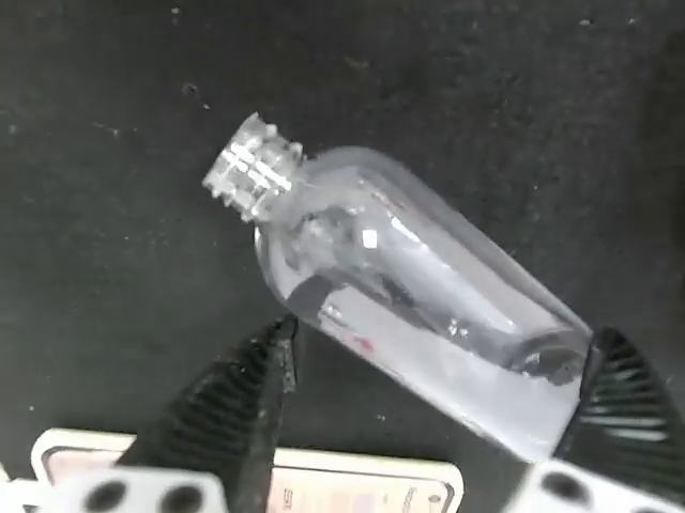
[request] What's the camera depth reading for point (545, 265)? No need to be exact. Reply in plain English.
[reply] The depth is 6 inches.
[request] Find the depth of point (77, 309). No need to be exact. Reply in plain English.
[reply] Maybe 6 inches.
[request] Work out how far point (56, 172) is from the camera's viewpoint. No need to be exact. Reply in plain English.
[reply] About 5 inches from the camera.
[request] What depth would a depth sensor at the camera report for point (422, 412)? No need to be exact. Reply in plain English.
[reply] Its depth is about 7 inches.
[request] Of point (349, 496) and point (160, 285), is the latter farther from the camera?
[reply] No.
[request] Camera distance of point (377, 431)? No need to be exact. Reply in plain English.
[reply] 7 inches, roughly.
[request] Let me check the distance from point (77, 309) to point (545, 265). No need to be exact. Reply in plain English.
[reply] approx 5 inches
